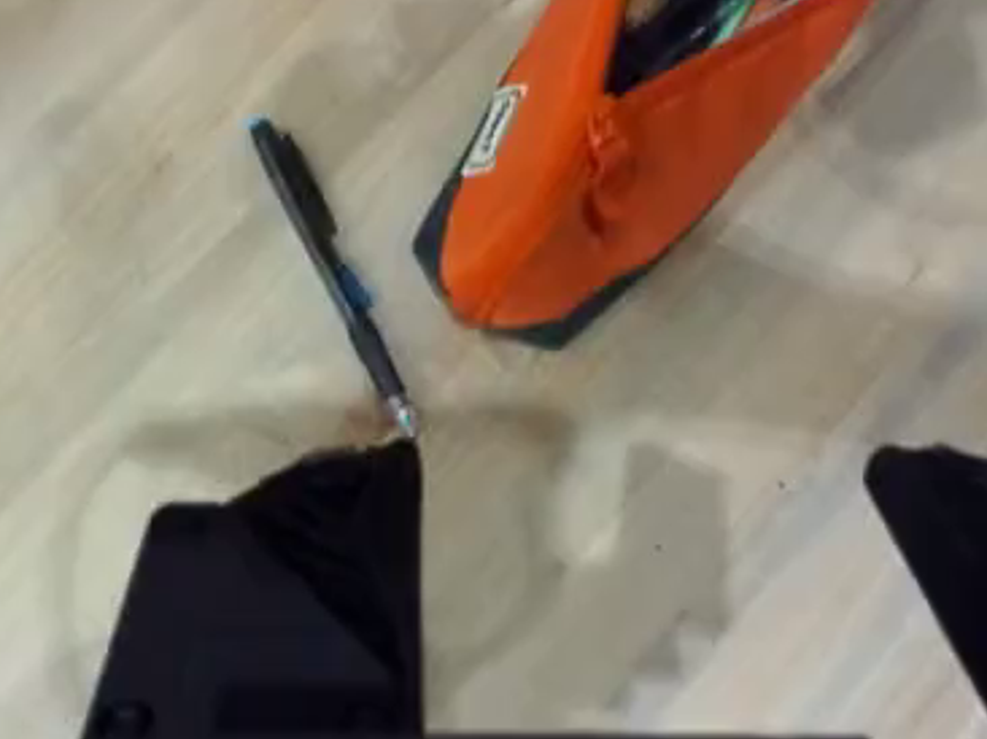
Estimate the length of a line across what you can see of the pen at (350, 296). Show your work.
Real span ~ 14.2 cm
Endpoints: (262, 119), (416, 427)
Span in pixels = sqrt((416 - 262)**2 + (427 - 119)**2) = 344 px
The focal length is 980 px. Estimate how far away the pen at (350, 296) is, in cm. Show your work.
Distance from the camera = focal length * real span / span in pixels = 980 * 14.2 / 344 = 40.5 cm
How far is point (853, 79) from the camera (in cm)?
43.3
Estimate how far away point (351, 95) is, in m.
0.417
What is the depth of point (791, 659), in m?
0.401
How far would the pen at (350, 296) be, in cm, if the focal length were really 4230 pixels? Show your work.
Distance from the camera = focal length * real span / span in pixels = 4230 * 14.2 / 344 = 174.6 cm
